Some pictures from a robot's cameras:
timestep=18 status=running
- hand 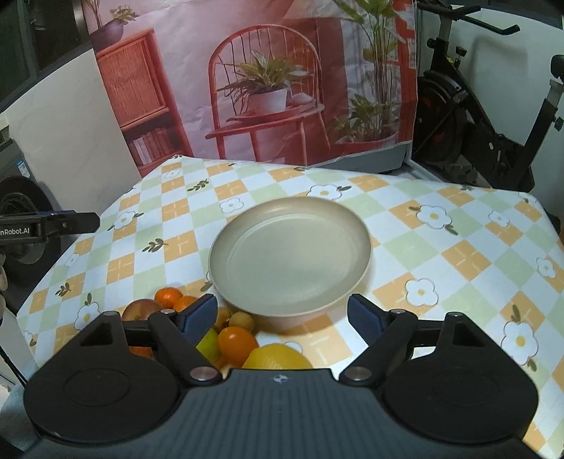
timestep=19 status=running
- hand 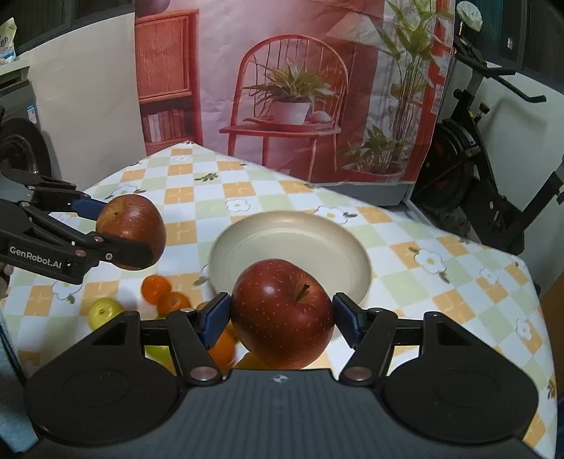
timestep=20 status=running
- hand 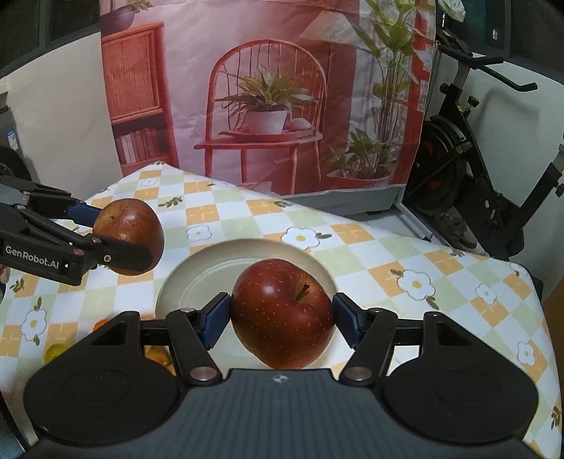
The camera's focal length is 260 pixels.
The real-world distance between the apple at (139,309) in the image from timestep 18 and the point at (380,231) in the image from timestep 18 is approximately 30.6 cm.
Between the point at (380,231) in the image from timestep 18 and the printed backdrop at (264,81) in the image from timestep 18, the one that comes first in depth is the point at (380,231) in the image from timestep 18.
